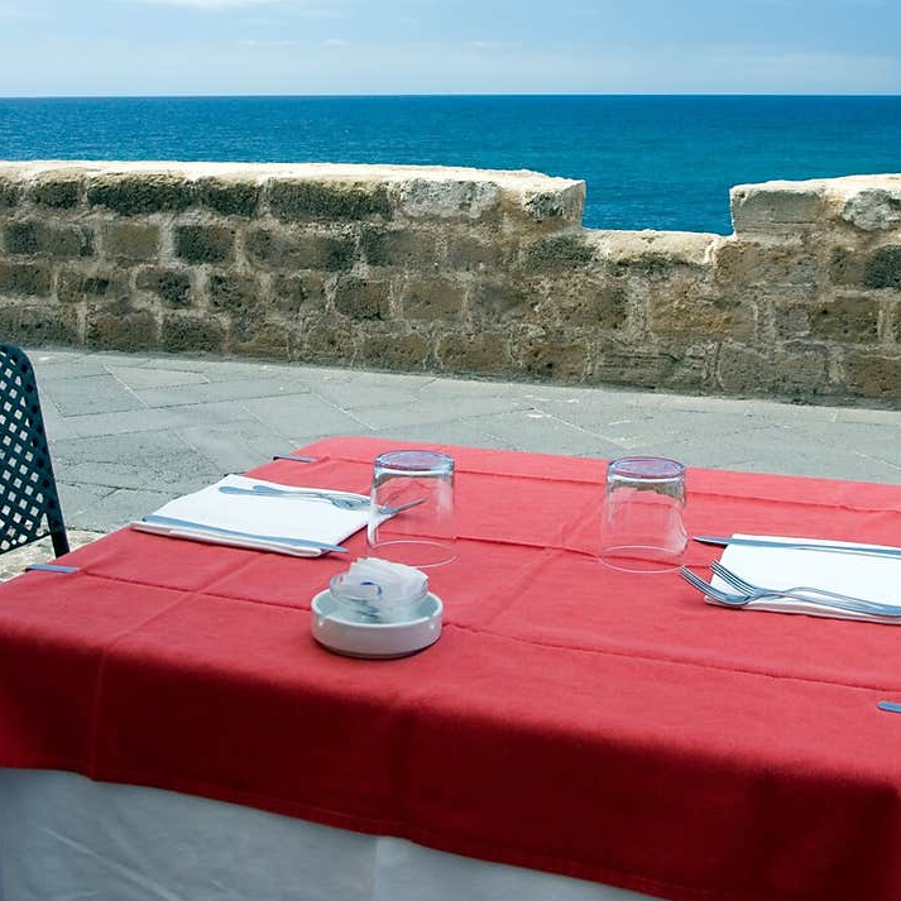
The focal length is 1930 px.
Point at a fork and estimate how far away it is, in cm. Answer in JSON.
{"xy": [792, 595], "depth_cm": 155.7}
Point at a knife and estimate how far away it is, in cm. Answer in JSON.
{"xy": [822, 546], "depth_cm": 168.5}
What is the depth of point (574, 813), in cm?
134.1
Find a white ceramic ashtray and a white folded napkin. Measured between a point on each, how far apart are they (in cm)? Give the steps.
White ceramic ashtray: at (375, 629), depth ≈ 144.5 cm
White folded napkin: at (258, 517), depth ≈ 175.1 cm
Gap in the image plane ≈ 13.8 cm
Depth gap = 175.1 − 144.5 = 30.6 cm
Distance = √(gap in the image plane² + depth gap²) = √(13.8² + 30.6²) = 33.6 cm
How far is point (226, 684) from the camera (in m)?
1.43
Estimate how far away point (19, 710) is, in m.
1.49
